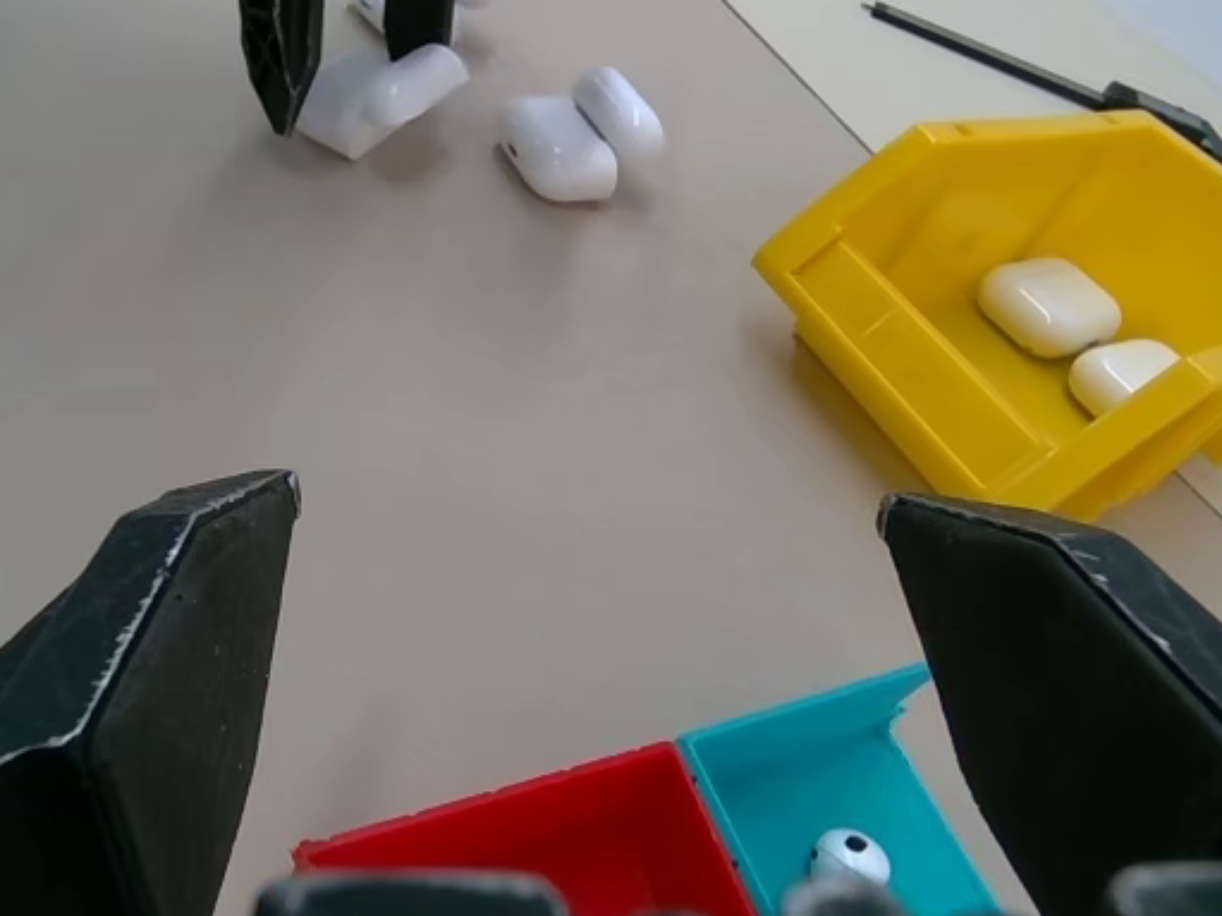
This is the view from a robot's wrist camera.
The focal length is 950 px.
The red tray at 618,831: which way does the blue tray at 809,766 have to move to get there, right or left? Left
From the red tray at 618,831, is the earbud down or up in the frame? Up
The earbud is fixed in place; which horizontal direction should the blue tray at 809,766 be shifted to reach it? Left
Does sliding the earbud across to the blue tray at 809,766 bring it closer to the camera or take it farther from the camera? Closer
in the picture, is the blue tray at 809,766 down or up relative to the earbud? Down
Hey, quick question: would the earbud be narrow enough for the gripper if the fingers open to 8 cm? Yes
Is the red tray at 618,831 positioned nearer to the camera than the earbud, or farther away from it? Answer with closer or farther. Closer
